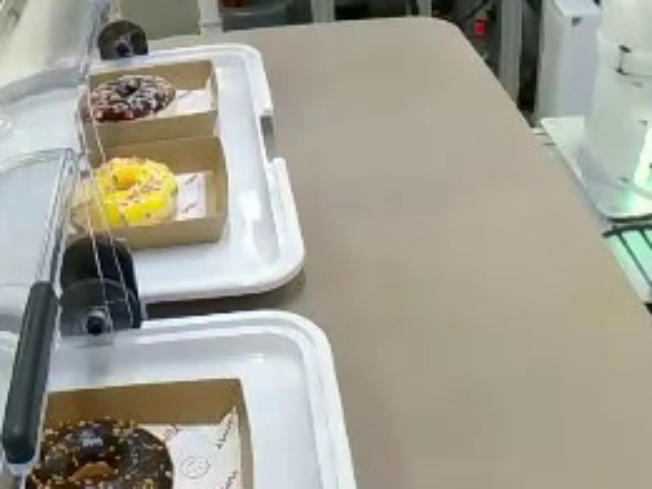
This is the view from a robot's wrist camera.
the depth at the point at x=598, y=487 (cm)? 52.7 cm
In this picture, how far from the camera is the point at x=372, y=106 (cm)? 93.7 cm
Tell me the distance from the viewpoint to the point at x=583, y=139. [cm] 111.9 cm
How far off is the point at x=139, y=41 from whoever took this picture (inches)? 39.0 in
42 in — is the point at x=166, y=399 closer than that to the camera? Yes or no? yes
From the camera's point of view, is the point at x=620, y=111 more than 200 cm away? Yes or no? no
